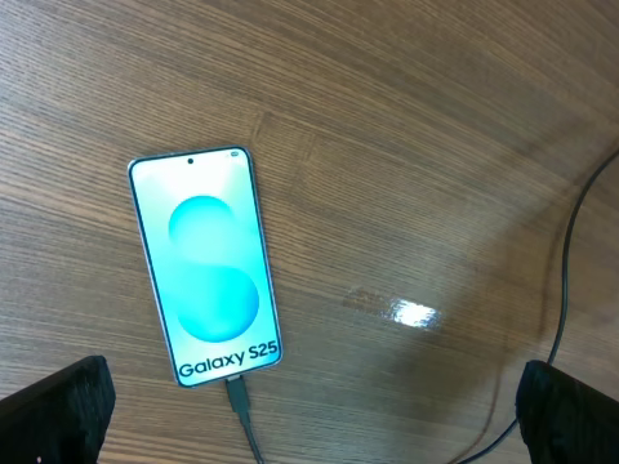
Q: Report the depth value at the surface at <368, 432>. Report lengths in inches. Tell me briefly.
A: The distance between the lens and the surface at <368, 432> is 12.8 inches.
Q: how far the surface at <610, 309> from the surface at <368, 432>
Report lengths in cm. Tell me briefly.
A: The distance separating the surface at <610, 309> and the surface at <368, 432> is roughly 27.0 centimeters.
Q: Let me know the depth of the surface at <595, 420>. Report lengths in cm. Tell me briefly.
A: Measured from the camera, the surface at <595, 420> is 6.9 centimeters away.
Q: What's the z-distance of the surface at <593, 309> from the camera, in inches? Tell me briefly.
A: The surface at <593, 309> sits 15.2 inches from the camera.
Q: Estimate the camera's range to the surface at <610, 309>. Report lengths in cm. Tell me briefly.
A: The z-distance from the camera to the surface at <610, 309> is 39.4 centimeters.
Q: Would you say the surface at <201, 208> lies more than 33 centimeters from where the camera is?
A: no
